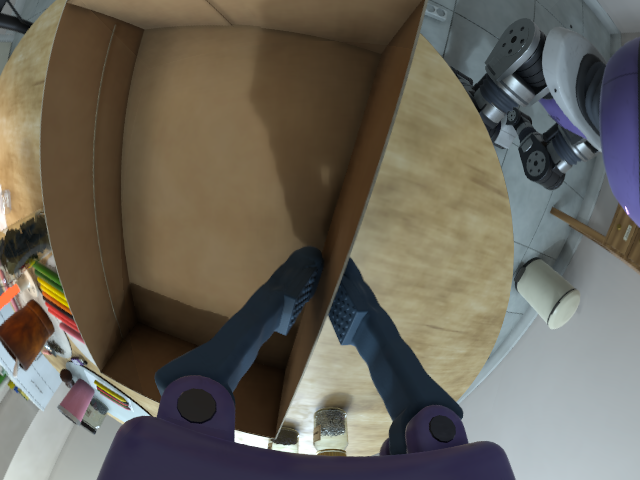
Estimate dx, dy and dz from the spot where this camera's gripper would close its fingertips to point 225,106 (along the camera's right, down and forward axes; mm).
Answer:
(-52, -90, -16)

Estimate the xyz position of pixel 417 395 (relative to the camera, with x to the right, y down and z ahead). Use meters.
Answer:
(0.030, 0.048, 0.065)

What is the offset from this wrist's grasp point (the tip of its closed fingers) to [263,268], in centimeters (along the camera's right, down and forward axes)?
(-3.7, 0.1, 2.5)

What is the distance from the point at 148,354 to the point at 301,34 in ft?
0.838

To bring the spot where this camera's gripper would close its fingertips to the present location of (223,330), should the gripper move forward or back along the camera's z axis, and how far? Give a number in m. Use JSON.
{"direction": "back", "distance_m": 0.065}

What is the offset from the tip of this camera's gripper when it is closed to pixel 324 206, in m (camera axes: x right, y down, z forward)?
(0.002, -0.036, 0.007)

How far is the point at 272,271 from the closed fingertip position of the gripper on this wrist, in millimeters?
40

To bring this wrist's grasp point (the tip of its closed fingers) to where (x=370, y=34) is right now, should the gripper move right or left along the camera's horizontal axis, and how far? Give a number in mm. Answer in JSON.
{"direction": "right", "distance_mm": 22}

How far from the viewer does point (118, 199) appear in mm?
139

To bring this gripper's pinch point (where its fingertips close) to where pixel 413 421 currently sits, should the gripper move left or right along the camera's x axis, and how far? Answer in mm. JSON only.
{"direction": "right", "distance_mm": 26}

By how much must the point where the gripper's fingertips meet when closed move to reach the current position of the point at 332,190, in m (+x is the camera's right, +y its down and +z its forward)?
(0.007, -0.045, 0.003)

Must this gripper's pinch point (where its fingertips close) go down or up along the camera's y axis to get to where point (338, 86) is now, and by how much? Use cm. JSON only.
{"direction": "up", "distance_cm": 9.7}

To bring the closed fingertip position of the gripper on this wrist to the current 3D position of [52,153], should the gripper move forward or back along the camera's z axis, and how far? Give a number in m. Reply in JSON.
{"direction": "back", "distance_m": 0.065}

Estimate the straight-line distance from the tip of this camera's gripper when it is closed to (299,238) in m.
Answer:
0.027

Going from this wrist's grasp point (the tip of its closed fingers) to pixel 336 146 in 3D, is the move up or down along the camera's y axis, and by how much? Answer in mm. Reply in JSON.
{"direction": "up", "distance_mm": 67}

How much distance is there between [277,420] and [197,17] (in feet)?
0.868

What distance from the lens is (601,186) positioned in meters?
0.793

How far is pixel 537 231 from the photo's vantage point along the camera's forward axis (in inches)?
40.52

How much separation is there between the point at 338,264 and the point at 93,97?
6.25 inches

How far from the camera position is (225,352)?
0.063m
